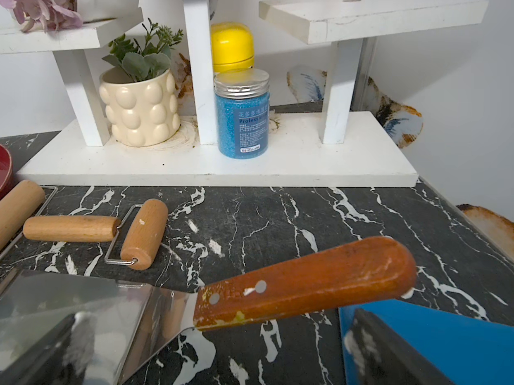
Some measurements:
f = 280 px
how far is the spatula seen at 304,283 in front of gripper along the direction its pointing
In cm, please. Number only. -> 3.2
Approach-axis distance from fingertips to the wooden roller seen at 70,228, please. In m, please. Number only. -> 0.141
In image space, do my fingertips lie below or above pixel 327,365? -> above
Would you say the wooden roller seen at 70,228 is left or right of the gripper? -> left
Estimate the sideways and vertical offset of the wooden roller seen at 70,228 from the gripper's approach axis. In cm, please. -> 14.0 left, 7.2 down
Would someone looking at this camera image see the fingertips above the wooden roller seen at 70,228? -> no
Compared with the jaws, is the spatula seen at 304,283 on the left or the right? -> right
